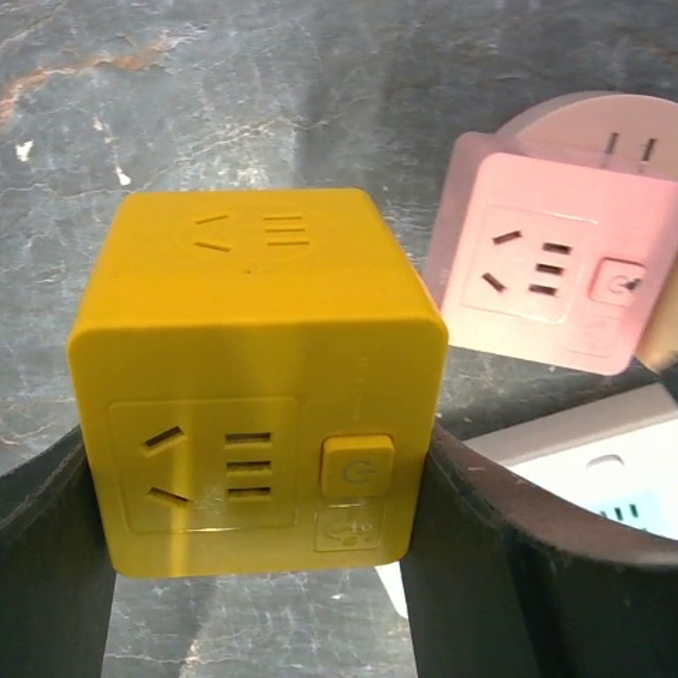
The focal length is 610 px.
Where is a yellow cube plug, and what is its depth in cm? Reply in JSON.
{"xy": [256, 345], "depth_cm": 9.3}
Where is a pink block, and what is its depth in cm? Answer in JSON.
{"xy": [560, 229], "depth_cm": 17.1}
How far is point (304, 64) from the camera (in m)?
0.245
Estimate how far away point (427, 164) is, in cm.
25.3
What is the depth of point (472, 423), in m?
0.296
